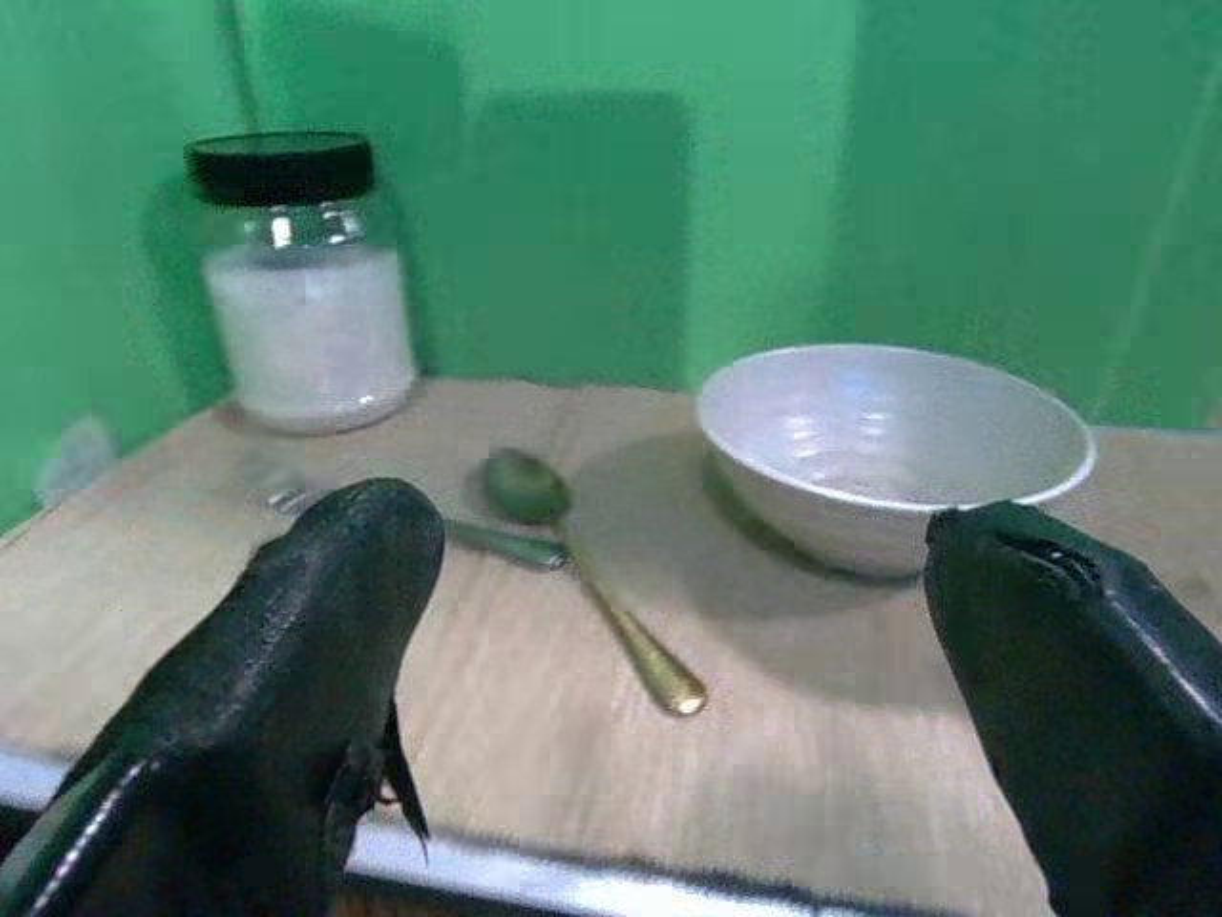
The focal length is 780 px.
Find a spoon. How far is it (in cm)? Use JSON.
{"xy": [524, 488], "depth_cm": 36.5}
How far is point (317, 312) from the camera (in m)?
0.416
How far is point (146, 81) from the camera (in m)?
0.401
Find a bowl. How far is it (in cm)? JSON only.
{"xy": [842, 444], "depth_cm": 37.9}
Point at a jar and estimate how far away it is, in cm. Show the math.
Location: (302, 276)
Edges: (211, 293), (399, 267)
Apparent span = √((399 − 211)² + (293 − 267)²) = 190 px
Physical span ≈ 10.0 cm
Distance from the camera = focal length × physical span / apparent span = 780 × 10.0 / 190 = 41.1 cm
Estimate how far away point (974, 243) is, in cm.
41.5
